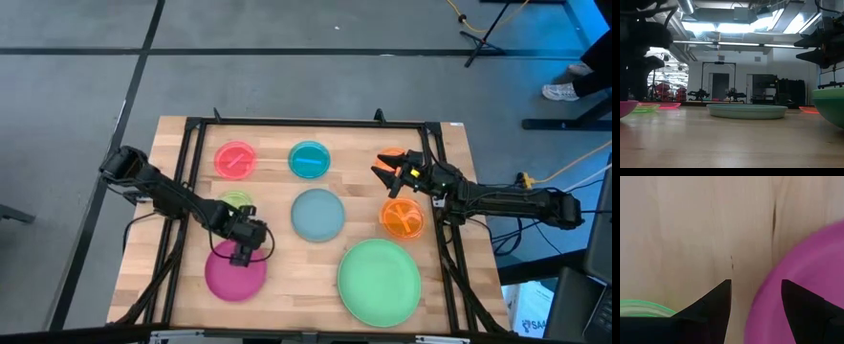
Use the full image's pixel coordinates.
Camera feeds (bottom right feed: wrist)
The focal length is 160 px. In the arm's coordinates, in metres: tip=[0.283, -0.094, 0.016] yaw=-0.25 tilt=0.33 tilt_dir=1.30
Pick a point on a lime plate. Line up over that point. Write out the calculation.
Lime plate: pixel (628, 309)
Going straight down, the gripper lands at: (752, 278)
Offset right in the picture ≈ -0.114 m
Offset up in the picture ≈ -0.027 m
Picture right, in the arm's axes = (cos(yaw), sin(yaw)) = (cos(-0.25), sin(-0.25)) = (0.969, -0.247)
Picture up, in the arm's axes = (-sin(yaw), cos(yaw)) = (0.247, 0.969)
Move = offset right × picture right + offset up × picture up = -0.114 × (0.969, -0.247) + (-0.027) × (0.247, 0.969) = (-0.117, 0.002) m
Target = tip + move = (0.283, -0.094) + (-0.117, 0.002) = (0.166, -0.092) m
Distance to move = √((-0.117)² + 0.002²) = 0.117 m
Lined up already (within 0.02 m)? 0.117 ≥ 0.02, so no
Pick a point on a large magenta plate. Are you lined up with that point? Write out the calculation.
Large magenta plate: pixel (827, 281)
Going straight down, the gripper lands at: (752, 278)
Offset right in the picture ≈ 0.068 m
Offset up in the picture ≈ -0.003 m
Picture right, in the arm's axes = (cos(yaw), sin(yaw)) = (cos(-0.25), sin(-0.25)) = (0.969, -0.247)
Picture up, in the arm's axes = (-sin(yaw), cos(yaw)) = (0.247, 0.969)
Move = offset right × picture right + offset up × picture up = 0.068 × (0.969, -0.247) + (-0.003) × (0.247, 0.969) = (0.065, -0.020) m
Target = tip + move = (0.283, -0.094) + (0.065, -0.020) = (0.348, -0.114) m
Distance to move = √(0.065² + (-0.020)²) = 0.068 m
Lined up (within 0.02 m)? 0.068 ≥ 0.02, so no
